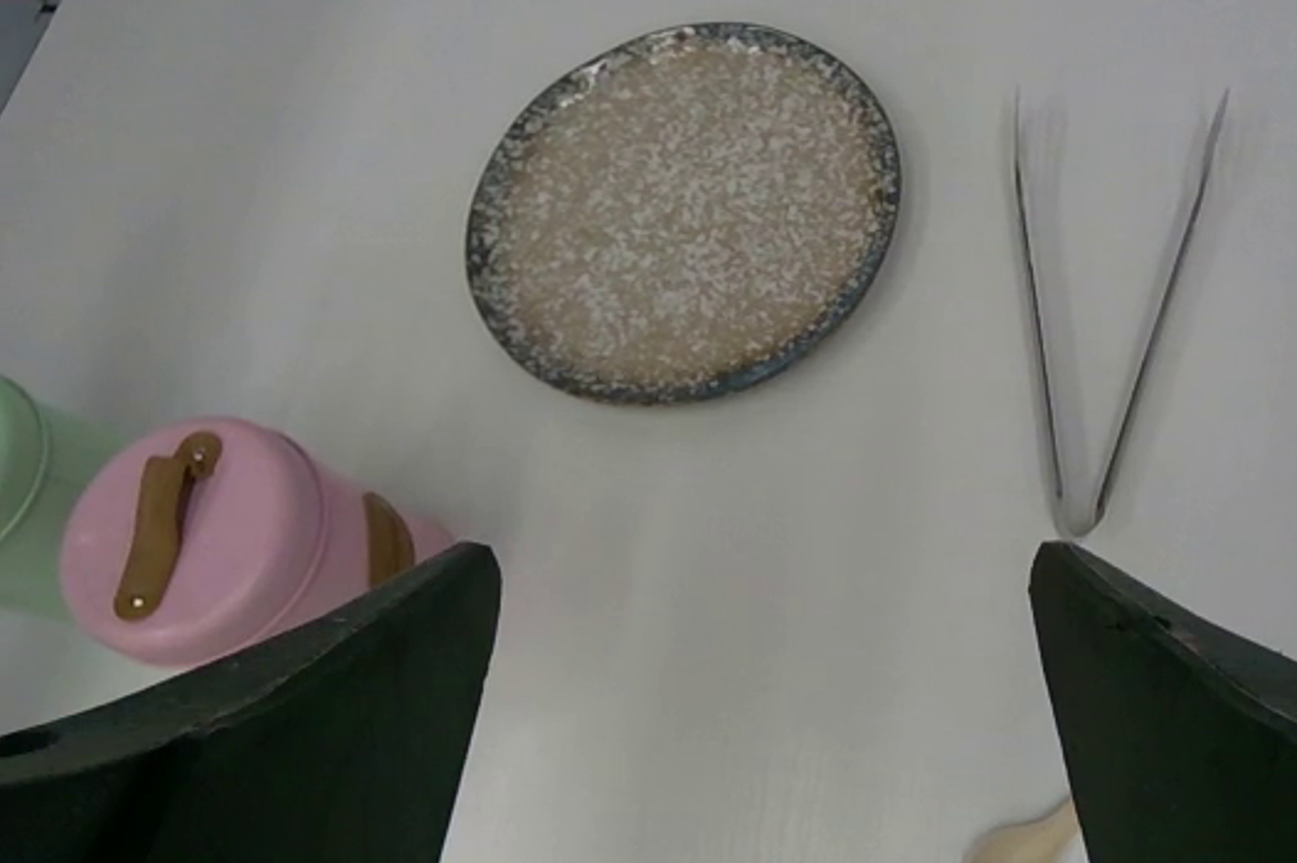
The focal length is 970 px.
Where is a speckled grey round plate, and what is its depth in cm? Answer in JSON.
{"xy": [684, 210], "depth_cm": 60.4}
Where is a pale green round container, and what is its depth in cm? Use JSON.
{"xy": [50, 449], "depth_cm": 44.9}
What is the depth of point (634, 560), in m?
0.533
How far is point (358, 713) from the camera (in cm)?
9.9
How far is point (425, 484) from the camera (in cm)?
57.4
